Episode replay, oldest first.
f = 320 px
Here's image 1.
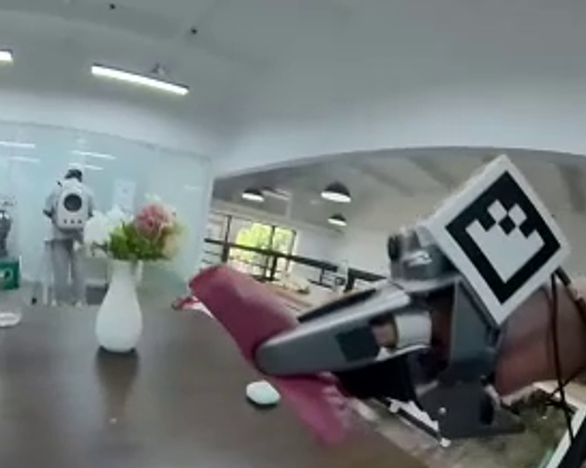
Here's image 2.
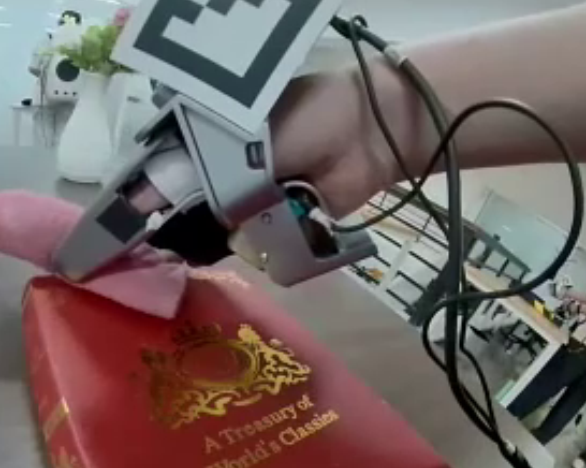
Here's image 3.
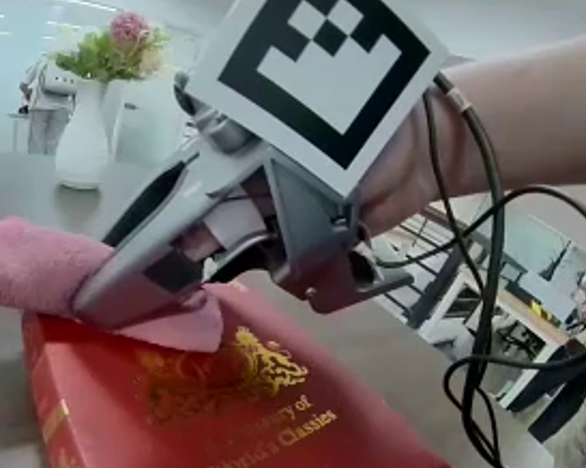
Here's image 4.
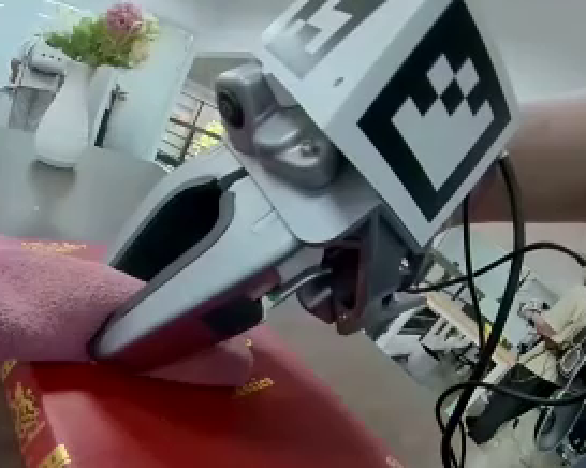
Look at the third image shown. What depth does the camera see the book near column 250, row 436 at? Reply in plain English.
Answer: The scene depth at the book near column 250, row 436 is 0.12 meters.
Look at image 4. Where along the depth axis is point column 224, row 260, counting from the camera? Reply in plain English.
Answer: Point column 224, row 260 appears at a camera distance of 0.11 meters.
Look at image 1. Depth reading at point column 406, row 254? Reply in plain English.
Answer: Along the camera's viewing axis, point column 406, row 254 is 0.23 meters out.
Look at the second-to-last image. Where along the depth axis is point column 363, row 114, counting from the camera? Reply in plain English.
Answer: Along the camera's viewing axis, point column 363, row 114 is 0.11 meters out.
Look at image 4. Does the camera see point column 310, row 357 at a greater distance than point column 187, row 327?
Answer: Yes
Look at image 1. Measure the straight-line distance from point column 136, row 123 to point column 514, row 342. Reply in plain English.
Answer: From point column 136, row 123 to point column 514, row 342 it is 5.40 meters.
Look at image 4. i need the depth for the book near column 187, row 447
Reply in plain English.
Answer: The depth of the book near column 187, row 447 is 0.11 meters.
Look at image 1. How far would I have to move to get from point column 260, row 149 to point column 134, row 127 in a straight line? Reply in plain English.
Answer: From point column 260, row 149 to point column 134, row 127 it is 1.93 meters.
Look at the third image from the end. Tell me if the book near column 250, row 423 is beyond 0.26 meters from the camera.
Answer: No
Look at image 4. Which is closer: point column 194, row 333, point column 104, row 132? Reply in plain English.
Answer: Between point column 104, row 132 and point column 194, row 333, the nearer to the camera turns out to be point column 194, row 333.
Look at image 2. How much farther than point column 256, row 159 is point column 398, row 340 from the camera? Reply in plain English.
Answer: The distance from the camera to point column 398, row 340 exceeds that to point column 256, row 159 by 0.27 meters.
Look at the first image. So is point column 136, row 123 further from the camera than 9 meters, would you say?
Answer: No
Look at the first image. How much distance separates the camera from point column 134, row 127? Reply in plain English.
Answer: The camera is separated from point column 134, row 127 by 4.65 meters.
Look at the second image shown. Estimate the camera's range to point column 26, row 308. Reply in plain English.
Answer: Point column 26, row 308 sits 0.15 meters from the camera.
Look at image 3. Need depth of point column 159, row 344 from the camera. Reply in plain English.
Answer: Seen from the camera, point column 159, row 344 lies at a depth of 0.16 meters.
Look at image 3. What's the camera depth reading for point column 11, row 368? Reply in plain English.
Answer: From the lens, point column 11, row 368 is about 0.14 meters away.
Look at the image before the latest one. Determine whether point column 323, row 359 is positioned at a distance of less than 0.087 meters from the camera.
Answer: No
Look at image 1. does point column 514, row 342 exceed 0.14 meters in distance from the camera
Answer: Yes
